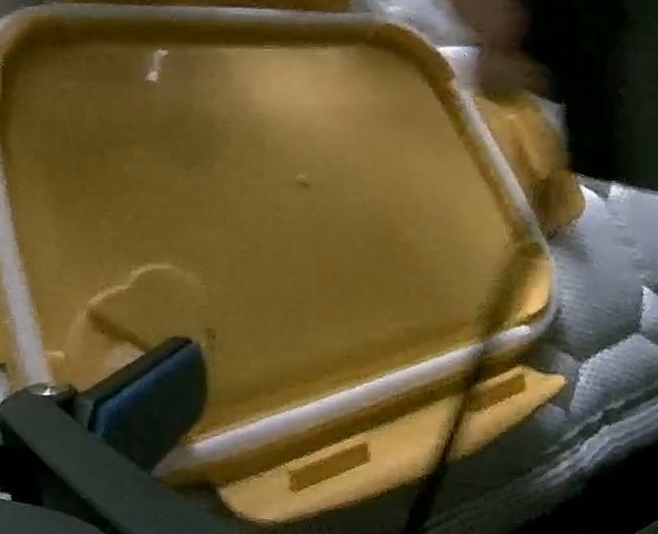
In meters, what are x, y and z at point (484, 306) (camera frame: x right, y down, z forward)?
(0.050, 0.013, 0.234)

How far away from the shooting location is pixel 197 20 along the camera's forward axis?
0.725ft

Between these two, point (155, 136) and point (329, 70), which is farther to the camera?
point (329, 70)

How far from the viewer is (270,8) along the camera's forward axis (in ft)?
0.779

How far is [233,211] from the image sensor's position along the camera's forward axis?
0.203 metres

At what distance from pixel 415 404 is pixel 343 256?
0.048 meters

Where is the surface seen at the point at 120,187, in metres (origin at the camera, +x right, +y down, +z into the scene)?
(-0.055, -0.020, 0.188)

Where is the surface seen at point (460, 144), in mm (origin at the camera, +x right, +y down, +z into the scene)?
(48, -45, 265)

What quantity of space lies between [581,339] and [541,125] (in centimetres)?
8.4

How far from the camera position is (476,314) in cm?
23.1

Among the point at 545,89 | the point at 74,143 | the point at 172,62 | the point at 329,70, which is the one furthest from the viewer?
the point at 329,70

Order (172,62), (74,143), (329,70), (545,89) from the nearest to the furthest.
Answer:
(545,89) < (74,143) < (172,62) < (329,70)

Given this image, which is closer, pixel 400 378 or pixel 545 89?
pixel 545 89

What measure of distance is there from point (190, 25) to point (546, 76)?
0.120 m

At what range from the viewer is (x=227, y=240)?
197mm

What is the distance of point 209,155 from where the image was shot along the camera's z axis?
0.207 metres

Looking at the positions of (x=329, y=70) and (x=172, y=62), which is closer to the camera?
(x=172, y=62)

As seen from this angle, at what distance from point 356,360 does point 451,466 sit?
42 millimetres

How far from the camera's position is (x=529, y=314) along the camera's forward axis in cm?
23.6

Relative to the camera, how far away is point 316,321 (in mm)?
201

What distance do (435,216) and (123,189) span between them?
0.339 feet

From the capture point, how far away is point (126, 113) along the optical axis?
198 millimetres

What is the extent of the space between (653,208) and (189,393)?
0.837 ft
